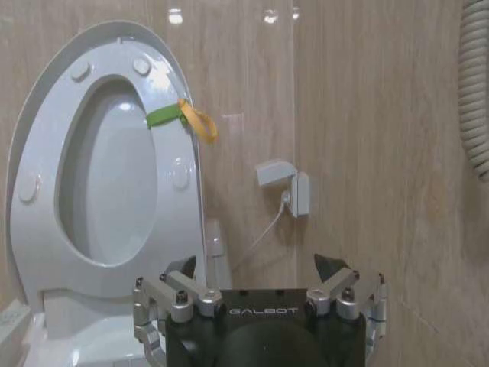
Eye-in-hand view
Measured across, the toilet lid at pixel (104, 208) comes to 38.4 cm.
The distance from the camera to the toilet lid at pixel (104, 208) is 55.1 cm.
